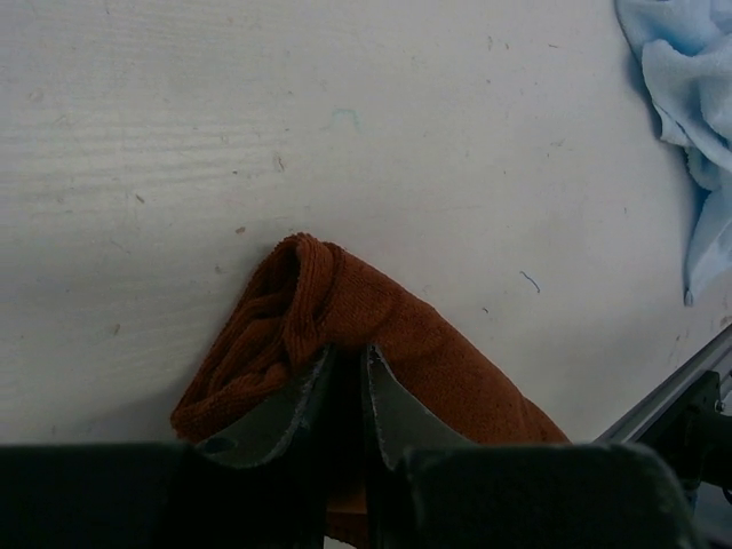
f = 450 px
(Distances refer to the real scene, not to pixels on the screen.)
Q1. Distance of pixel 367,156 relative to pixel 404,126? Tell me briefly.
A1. ~1.0 inches

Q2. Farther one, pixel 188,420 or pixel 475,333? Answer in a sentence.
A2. Pixel 475,333 sits farther back.

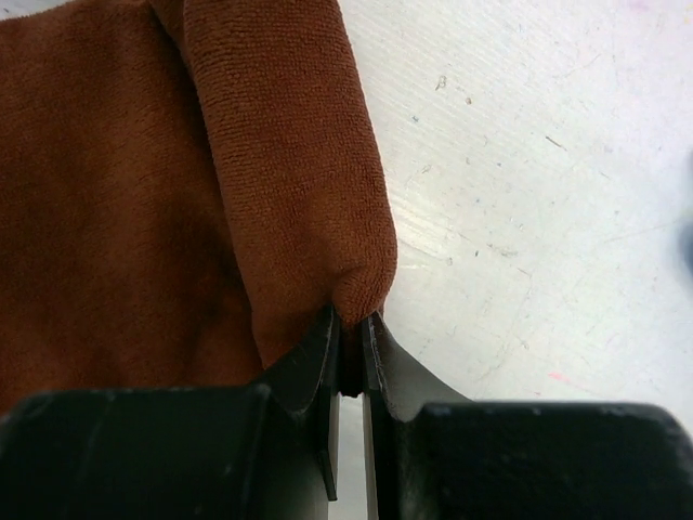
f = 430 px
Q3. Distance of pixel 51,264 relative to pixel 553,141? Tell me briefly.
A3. ~8.5 inches

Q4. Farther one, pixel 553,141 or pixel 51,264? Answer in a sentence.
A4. Pixel 553,141 sits farther back.

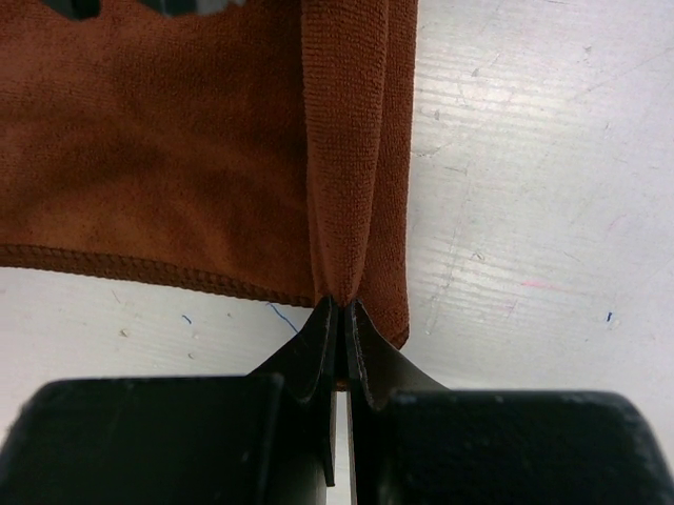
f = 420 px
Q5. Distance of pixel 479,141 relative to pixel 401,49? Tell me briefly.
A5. ~1.7 inches

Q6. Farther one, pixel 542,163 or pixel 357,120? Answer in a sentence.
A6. Pixel 542,163 sits farther back.

